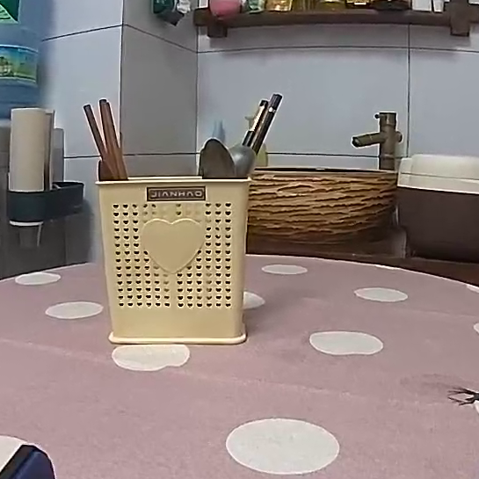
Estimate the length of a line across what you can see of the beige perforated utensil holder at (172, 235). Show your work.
Physical size ≈ 13.0 cm
Edges: (104, 260), (243, 260)
Size in pixels = 243 - 104 = 139 px
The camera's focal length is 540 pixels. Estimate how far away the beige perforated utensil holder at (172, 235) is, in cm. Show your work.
Depth = focal length × physical size / size in pixels = 540 × 13.0 / 139 = 50.5 cm
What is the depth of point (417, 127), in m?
1.32
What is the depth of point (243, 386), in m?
0.42
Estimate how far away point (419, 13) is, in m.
1.17
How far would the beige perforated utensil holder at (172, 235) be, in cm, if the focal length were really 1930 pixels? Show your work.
Depth = focal length × physical size / size in pixels = 1930 × 13.0 / 139 = 180.5 cm
